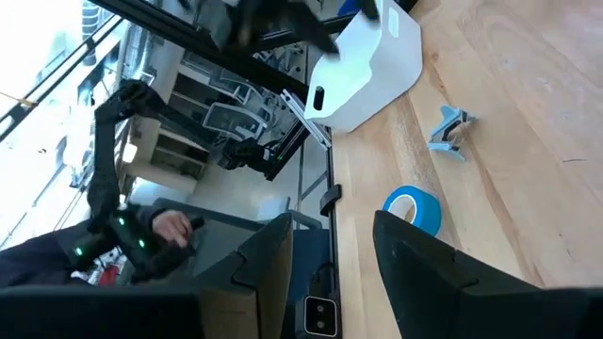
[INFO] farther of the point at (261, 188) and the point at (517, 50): the point at (261, 188)
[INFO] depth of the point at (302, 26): 23.5 cm
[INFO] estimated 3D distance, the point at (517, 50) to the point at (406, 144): 14.8 cm
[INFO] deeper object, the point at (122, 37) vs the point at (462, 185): the point at (122, 37)
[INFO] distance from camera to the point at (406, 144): 38.7 cm
